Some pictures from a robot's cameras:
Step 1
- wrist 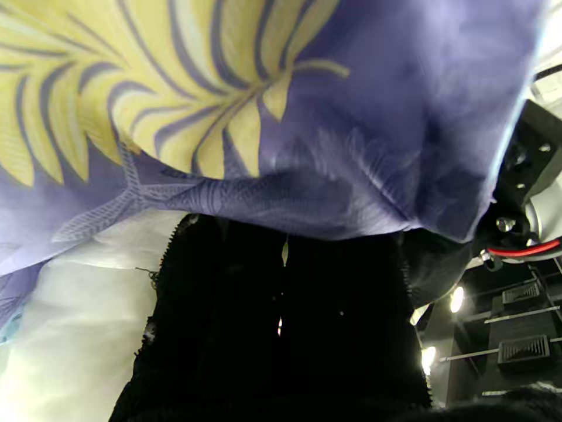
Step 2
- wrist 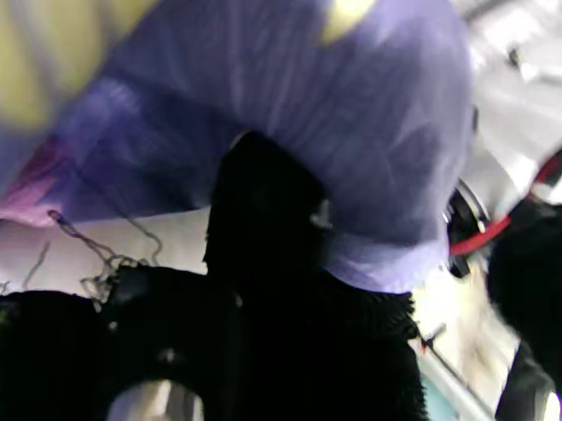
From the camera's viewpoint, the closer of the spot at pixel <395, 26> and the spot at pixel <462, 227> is the spot at pixel <395, 26>.
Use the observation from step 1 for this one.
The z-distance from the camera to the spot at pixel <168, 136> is 7cm.
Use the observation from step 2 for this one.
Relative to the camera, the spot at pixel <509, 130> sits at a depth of 25cm.
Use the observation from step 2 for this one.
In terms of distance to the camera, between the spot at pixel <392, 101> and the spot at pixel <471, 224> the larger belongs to the spot at pixel <471, 224>.
